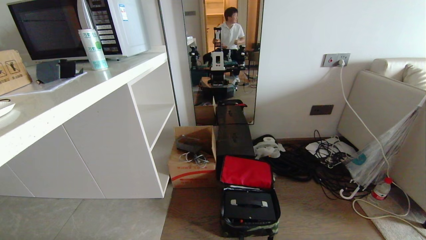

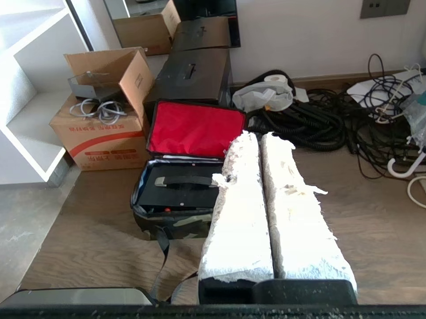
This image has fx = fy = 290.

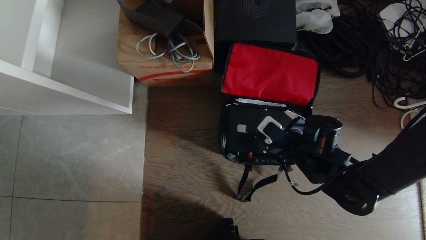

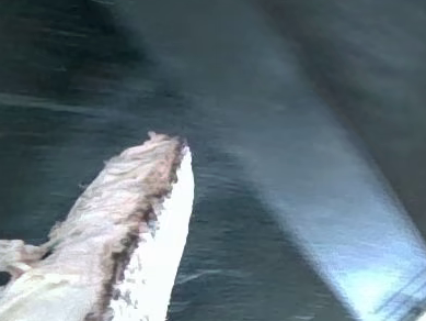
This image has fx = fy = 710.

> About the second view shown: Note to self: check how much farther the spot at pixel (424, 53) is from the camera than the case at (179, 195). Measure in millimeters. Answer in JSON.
{"result_mm": 323}
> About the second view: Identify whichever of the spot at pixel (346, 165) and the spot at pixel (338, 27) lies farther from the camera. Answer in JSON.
{"result": "spot at pixel (338, 27)"}
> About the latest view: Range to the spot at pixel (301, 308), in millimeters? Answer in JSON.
{"result_mm": 187}
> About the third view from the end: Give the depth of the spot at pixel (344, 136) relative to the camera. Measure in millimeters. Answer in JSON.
{"result_mm": 1023}
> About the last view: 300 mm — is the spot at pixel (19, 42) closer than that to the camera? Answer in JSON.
{"result": true}
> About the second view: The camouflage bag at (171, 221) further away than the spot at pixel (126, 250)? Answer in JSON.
{"result": false}
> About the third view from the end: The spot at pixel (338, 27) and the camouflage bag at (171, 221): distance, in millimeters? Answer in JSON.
{"result_mm": 991}
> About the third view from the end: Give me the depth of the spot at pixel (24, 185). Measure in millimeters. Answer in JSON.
{"result_mm": 1131}
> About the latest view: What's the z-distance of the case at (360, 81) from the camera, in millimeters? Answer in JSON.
{"result_mm": 174}
